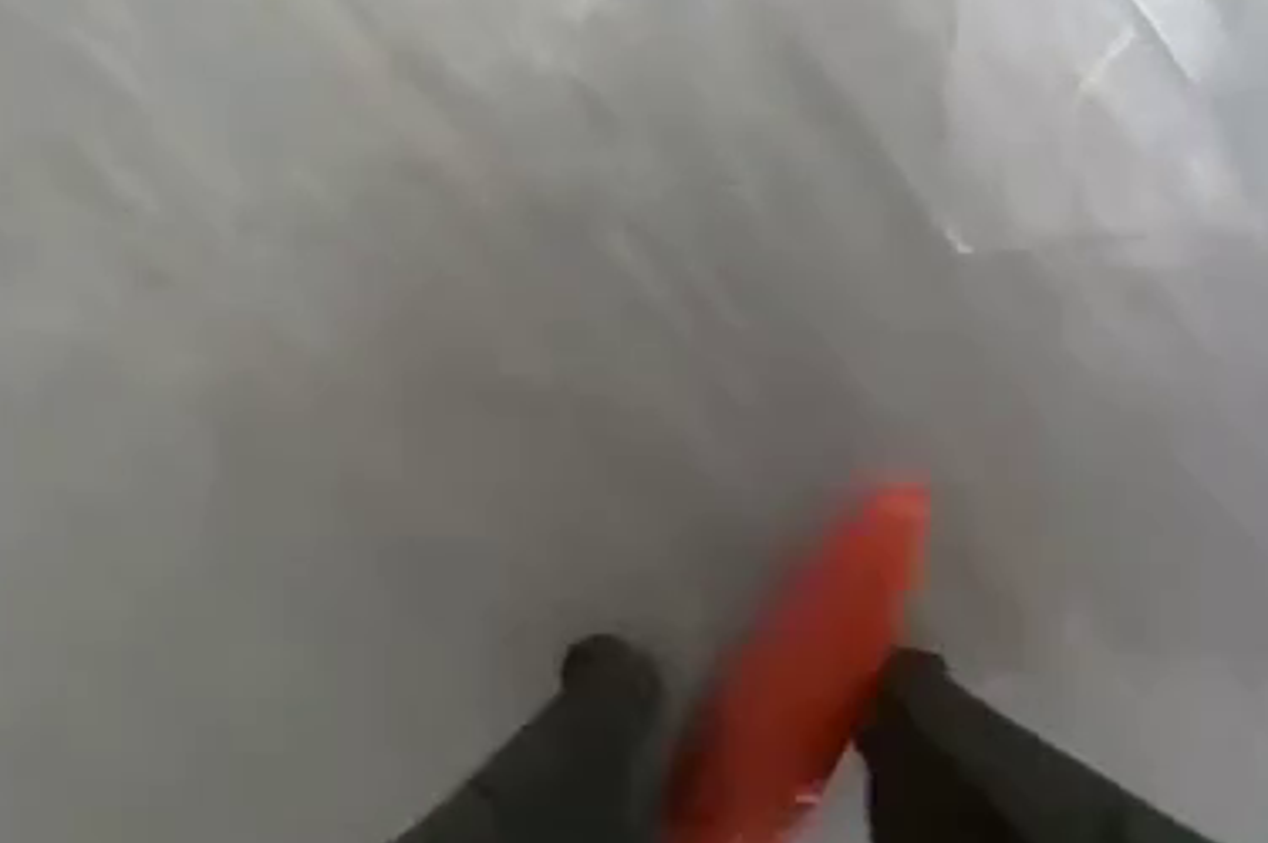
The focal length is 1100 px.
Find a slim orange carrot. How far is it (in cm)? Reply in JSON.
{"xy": [780, 716], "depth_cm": 9.7}
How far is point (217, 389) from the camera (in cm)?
9.5
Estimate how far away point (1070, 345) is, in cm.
8.9
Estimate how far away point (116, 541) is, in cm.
10.0
